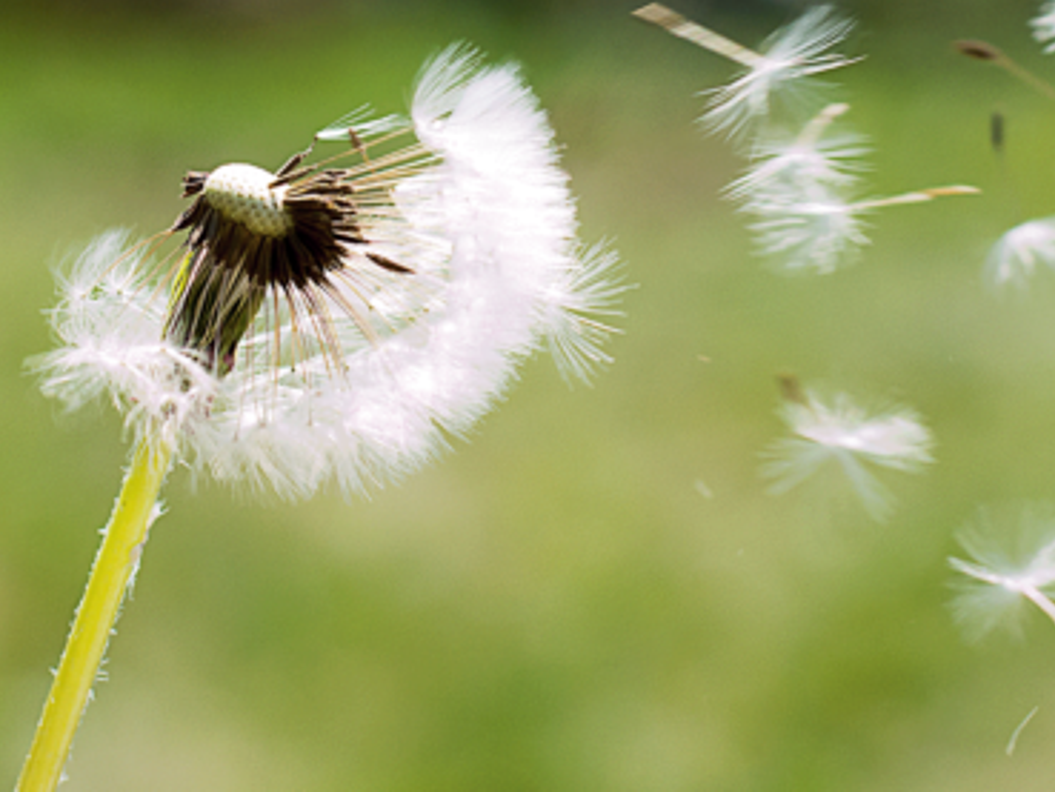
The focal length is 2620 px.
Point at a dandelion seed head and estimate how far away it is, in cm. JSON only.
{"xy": [341, 298], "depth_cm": 17.9}
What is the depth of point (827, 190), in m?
0.214
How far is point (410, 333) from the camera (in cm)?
18.7
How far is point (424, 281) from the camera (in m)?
0.183
